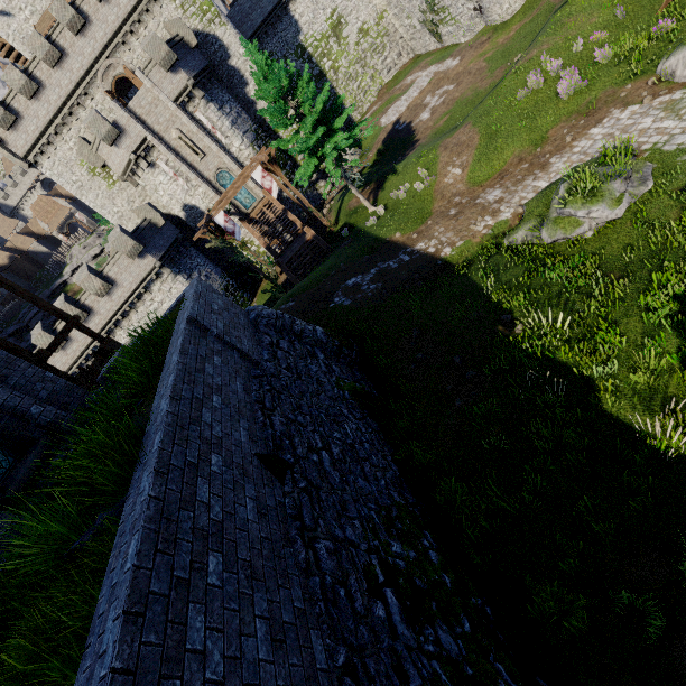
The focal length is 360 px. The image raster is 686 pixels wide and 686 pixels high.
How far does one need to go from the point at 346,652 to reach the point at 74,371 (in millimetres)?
34858

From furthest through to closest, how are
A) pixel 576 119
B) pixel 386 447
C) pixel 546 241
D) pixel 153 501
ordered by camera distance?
pixel 576 119
pixel 546 241
pixel 386 447
pixel 153 501

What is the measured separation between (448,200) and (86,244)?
208 feet

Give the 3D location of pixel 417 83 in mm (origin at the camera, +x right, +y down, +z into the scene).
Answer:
(7034, -24546, 33887)

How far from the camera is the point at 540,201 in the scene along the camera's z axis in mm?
13483

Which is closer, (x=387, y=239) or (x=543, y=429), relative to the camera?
(x=543, y=429)

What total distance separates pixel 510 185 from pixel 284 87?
13293 mm

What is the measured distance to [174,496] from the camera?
156 inches

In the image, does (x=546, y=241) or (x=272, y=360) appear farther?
(x=546, y=241)

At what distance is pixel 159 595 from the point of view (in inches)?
119

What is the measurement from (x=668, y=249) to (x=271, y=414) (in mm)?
11022

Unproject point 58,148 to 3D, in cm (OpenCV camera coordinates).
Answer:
(-2358, -1614, 2946)

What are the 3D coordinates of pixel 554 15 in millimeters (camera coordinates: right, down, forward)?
(12096, -18792, 20597)

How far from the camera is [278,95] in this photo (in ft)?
64.6

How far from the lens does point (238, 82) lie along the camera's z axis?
102ft

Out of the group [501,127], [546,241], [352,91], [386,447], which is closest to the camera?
[386,447]

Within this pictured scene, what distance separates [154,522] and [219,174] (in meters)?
33.1

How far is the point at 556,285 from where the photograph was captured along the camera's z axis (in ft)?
35.4

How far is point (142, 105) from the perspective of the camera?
89.5 feet

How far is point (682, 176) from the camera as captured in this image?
10.6 meters

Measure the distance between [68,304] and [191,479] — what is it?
30.0 meters

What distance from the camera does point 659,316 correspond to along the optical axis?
8.12 metres

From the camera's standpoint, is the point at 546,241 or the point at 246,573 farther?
the point at 546,241
